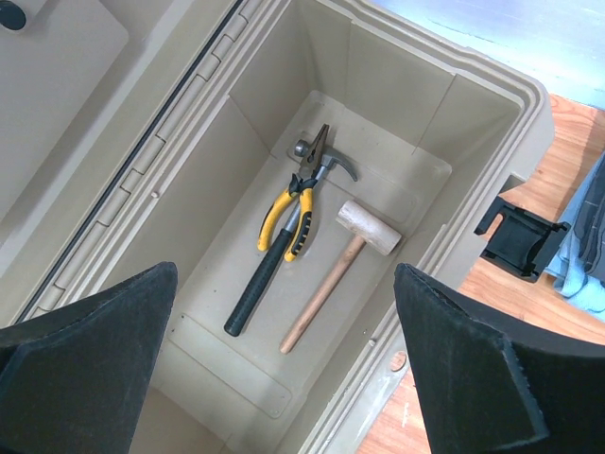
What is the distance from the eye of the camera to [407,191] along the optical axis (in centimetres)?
43.0

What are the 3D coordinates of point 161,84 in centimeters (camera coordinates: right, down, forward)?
(-10.7, -10.8, 28.1)

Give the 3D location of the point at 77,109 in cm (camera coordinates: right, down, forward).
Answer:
(-14.6, -7.6, 24.0)

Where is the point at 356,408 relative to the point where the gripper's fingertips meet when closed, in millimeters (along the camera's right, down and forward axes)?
(45, 106, 101)

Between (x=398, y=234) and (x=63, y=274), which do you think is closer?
(x=63, y=274)

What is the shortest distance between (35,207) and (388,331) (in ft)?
0.885

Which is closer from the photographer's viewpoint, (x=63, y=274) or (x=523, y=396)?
(x=523, y=396)

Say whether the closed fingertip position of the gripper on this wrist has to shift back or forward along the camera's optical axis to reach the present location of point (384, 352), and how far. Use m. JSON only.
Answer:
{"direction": "forward", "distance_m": 0.103}

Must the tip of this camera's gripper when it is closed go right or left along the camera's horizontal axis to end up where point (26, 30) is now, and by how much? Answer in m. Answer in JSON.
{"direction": "left", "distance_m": 0.138}

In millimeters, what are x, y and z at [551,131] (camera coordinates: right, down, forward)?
(179, -66, 258)

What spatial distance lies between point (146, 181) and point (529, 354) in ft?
0.916

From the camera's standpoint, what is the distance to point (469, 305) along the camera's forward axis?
0.098 meters

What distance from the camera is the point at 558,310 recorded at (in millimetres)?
397

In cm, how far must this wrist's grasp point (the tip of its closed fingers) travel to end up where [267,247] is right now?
28.7

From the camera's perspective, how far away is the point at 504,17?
0.395 m

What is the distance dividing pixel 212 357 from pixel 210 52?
12.83 inches

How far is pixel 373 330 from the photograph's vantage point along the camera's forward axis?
0.870 ft

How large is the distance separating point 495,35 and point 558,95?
106mm

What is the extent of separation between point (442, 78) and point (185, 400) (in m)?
0.427

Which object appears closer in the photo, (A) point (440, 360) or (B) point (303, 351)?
(A) point (440, 360)

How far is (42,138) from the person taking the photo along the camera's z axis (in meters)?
0.230

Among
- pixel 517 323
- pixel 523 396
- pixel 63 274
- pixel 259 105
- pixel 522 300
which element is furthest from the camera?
pixel 522 300

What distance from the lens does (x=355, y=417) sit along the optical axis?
24.9cm

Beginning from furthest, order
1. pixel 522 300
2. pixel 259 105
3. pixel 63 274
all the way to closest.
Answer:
pixel 522 300, pixel 259 105, pixel 63 274

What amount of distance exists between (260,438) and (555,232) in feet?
1.191

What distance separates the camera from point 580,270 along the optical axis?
1.205 feet

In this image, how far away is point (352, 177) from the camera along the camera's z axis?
438mm
